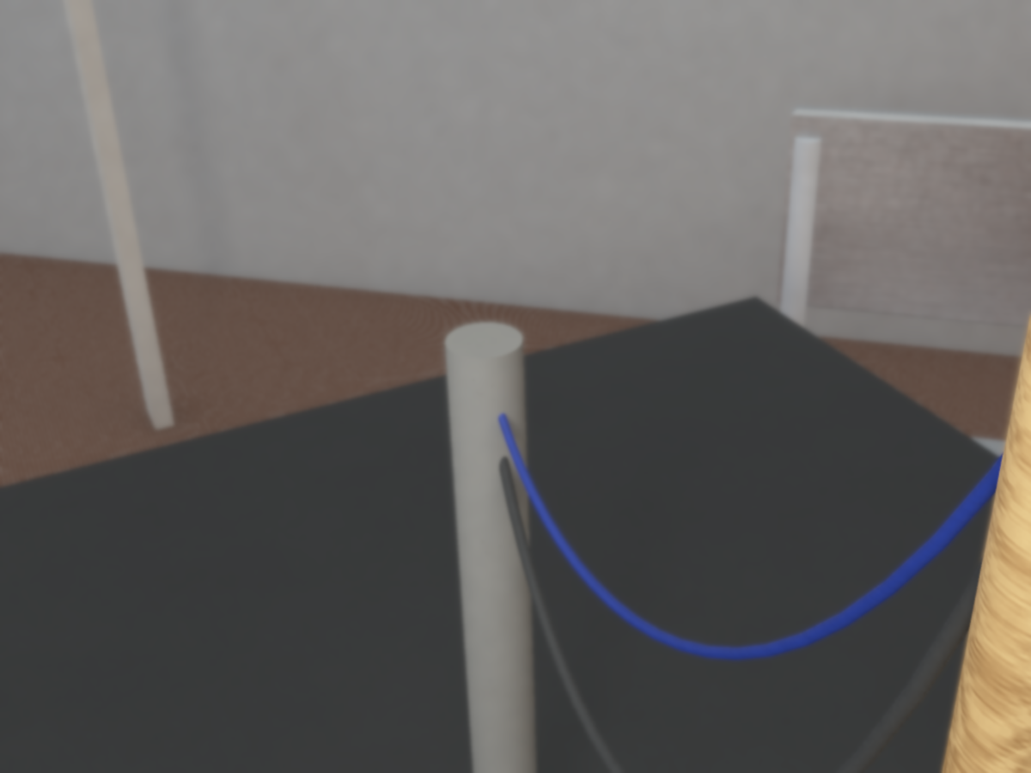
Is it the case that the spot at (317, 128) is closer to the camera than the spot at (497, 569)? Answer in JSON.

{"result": false}

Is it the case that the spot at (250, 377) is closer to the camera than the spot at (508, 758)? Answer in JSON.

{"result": false}

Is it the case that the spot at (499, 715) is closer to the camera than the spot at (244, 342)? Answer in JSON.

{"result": true}

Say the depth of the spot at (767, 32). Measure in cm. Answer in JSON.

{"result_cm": 244}

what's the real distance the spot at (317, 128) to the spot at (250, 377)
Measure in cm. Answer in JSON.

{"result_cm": 60}

